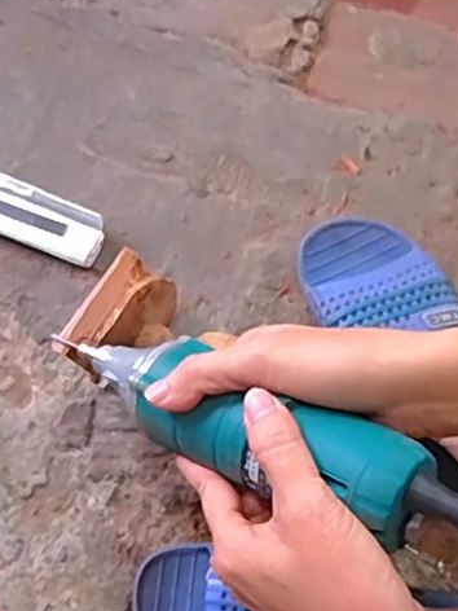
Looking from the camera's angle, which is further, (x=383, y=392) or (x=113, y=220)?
(x=113, y=220)

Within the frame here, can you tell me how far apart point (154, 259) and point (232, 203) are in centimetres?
7.0

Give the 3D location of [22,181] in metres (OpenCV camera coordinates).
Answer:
(-0.145, -0.086, 0.542)

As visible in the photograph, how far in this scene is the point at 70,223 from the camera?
21.12 inches

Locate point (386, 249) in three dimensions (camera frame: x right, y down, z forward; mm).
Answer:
(106, -37, 520)

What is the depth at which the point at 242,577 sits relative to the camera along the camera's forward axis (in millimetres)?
307

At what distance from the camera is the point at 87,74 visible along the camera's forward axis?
58.1cm

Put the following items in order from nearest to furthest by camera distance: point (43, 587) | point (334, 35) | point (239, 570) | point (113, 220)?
point (239, 570), point (43, 587), point (113, 220), point (334, 35)

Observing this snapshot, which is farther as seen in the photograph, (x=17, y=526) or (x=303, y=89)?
(x=303, y=89)

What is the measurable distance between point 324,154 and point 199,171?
0.296 feet

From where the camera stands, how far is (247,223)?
0.55 meters

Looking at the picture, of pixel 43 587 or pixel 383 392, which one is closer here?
pixel 383 392

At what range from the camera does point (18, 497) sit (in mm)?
479

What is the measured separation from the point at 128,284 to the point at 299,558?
0.703 ft

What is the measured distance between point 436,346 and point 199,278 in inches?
9.42

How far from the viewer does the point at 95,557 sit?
46.6cm

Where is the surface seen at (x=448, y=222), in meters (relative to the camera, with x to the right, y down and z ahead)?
(0.155, -0.058, 0.549)

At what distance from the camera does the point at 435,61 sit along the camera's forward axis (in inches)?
23.45

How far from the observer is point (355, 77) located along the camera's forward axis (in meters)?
0.59

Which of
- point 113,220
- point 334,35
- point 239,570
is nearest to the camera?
point 239,570

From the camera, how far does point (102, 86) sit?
579 mm

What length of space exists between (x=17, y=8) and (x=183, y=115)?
0.15m

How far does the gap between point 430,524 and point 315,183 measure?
0.25 metres
